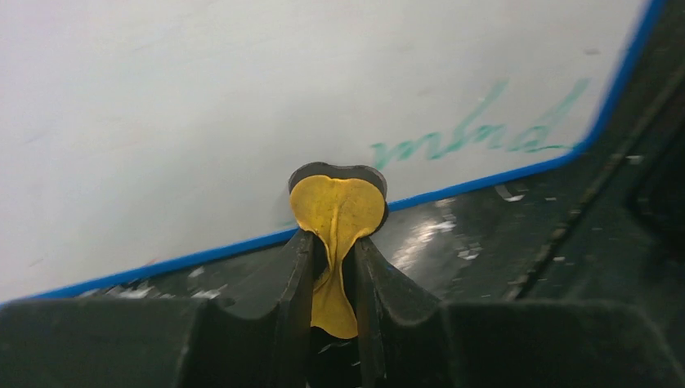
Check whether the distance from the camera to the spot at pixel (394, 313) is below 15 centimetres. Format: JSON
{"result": true}
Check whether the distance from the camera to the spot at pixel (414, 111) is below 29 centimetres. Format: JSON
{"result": true}
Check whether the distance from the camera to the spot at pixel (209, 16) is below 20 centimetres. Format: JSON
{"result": true}
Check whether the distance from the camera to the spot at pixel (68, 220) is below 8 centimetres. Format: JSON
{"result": false}
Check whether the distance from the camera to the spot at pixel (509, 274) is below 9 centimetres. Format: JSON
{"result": false}
